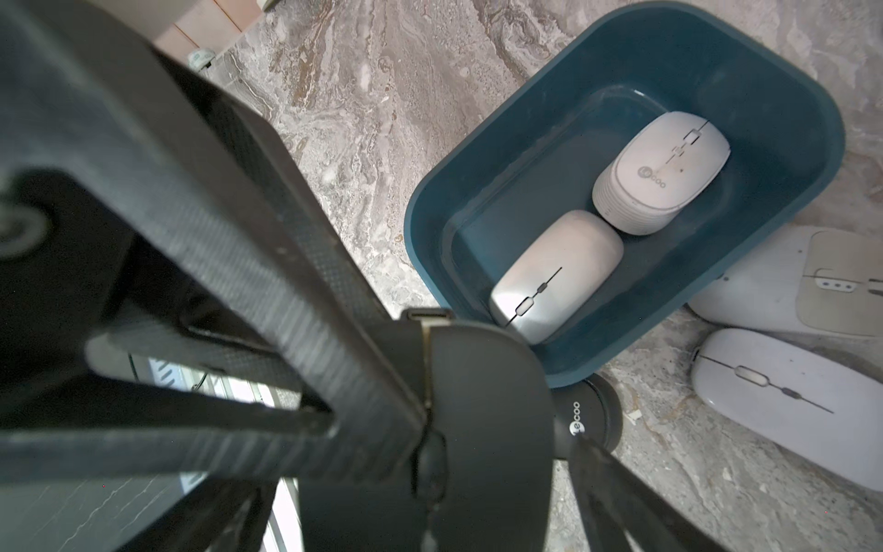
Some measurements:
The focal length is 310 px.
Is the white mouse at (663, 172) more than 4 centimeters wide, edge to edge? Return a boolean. true
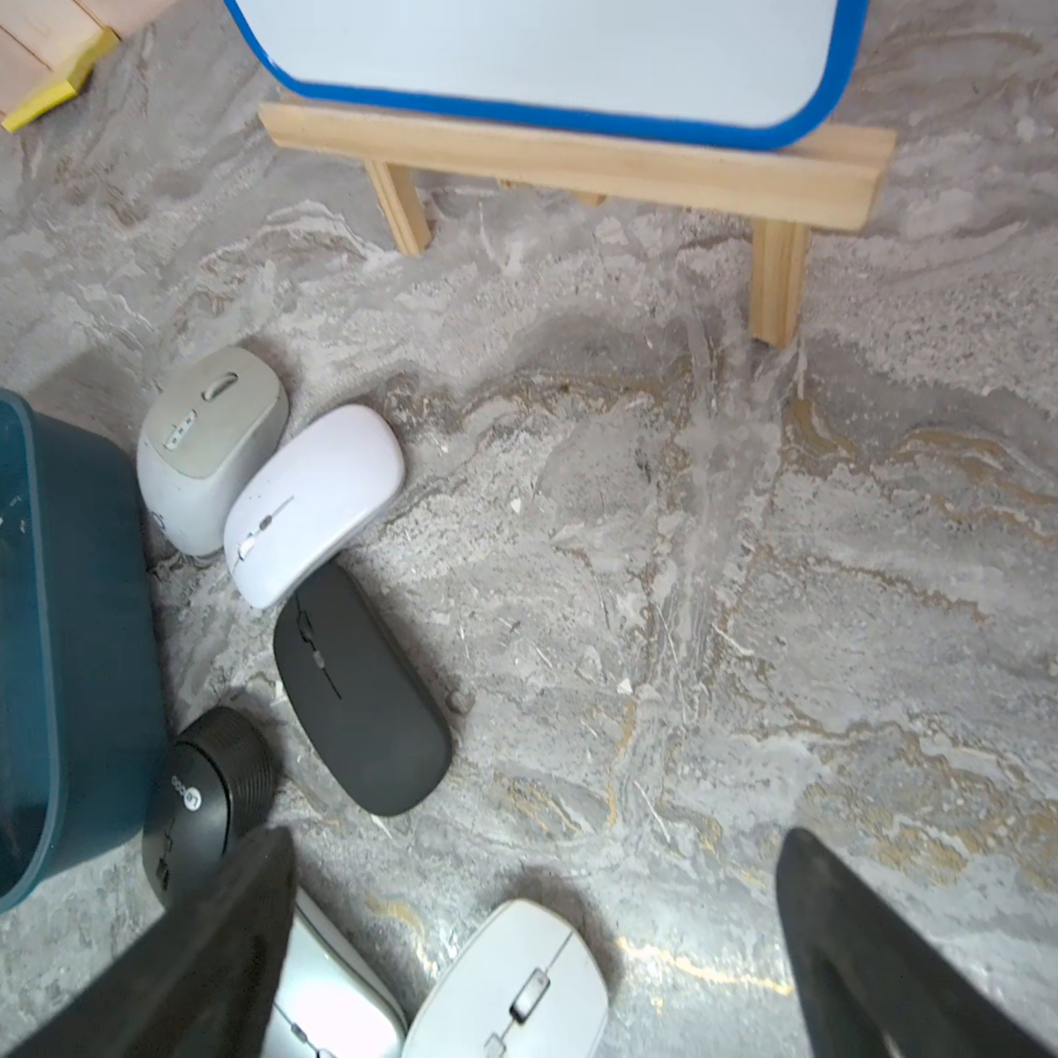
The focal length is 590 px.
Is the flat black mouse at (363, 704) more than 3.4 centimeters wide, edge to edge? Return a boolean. true
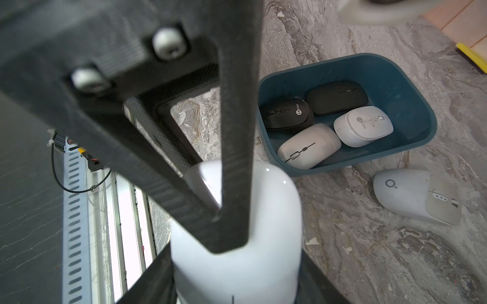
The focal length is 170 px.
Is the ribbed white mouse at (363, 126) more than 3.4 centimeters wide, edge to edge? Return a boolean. true
